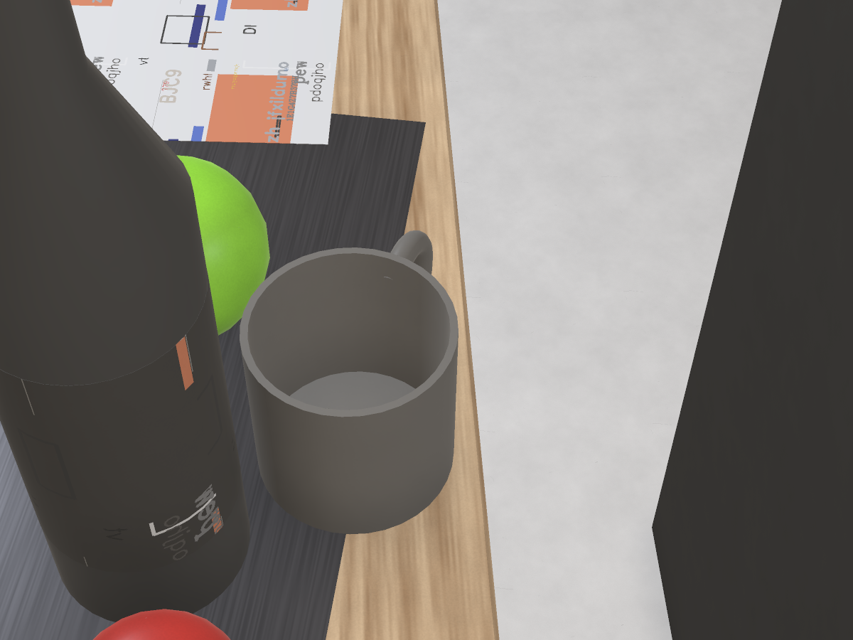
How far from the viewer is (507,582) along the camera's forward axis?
148.2 cm

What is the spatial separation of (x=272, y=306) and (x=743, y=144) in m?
1.47

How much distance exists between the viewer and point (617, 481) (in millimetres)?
1564

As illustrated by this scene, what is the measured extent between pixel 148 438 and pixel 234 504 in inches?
3.23

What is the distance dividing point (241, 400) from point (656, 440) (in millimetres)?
1060

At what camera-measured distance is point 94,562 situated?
49.9 centimetres

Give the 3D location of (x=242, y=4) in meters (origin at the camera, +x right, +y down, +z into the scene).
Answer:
(-0.100, -0.172, 0.771)

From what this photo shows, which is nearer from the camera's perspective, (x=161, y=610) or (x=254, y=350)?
(x=161, y=610)

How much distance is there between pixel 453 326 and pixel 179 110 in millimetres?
258

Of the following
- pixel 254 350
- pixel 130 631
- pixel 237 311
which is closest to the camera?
pixel 130 631

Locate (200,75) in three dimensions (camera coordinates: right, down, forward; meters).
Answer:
(-0.117, -0.127, 0.734)

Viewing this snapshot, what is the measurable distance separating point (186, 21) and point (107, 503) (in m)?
0.37

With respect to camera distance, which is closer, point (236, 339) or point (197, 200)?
point (197, 200)

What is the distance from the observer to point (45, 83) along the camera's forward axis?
36.0cm

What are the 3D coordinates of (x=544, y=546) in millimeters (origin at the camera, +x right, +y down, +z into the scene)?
(127, 242, 1511)

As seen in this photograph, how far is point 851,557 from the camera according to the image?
888 millimetres

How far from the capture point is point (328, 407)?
59.3 centimetres

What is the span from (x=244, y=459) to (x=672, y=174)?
1.38 metres

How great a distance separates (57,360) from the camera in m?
0.41

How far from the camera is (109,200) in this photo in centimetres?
38.4

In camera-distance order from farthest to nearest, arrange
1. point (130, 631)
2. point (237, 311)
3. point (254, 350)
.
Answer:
1. point (237, 311)
2. point (254, 350)
3. point (130, 631)

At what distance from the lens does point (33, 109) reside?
364mm

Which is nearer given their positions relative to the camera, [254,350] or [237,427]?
[254,350]
